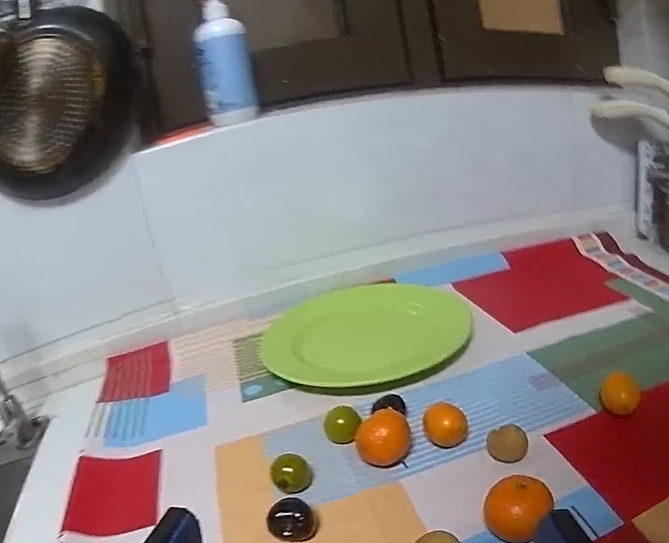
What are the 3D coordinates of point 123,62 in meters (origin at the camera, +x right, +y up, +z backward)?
(-0.226, 0.238, -0.456)

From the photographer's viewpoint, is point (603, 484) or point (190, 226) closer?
point (603, 484)

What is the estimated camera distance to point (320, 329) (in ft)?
1.733

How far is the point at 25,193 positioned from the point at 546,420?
578 mm

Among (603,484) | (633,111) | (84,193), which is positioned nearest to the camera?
(603,484)

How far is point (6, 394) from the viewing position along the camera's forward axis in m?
0.451

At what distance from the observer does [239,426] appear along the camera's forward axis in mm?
394

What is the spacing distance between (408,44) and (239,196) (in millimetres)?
312

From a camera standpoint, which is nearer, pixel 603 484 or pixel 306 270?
pixel 603 484

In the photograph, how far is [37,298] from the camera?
0.524 metres

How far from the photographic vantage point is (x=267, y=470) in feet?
1.092

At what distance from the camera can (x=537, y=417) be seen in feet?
1.087

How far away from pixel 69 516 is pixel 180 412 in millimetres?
158

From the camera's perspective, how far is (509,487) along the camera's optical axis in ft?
0.767

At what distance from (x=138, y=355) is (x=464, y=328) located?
378 millimetres

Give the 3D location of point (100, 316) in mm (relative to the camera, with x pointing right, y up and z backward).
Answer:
(-292, -43, -552)

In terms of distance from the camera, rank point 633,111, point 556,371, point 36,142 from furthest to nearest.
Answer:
point 633,111
point 36,142
point 556,371

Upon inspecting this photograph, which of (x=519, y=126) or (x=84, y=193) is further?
(x=519, y=126)

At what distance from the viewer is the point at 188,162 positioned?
532 millimetres

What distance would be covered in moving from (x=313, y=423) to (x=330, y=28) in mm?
509

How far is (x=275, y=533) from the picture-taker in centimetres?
25.7

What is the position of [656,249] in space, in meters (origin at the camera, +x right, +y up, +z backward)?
(0.496, 0.061, -0.635)

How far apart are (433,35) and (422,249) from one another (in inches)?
12.31
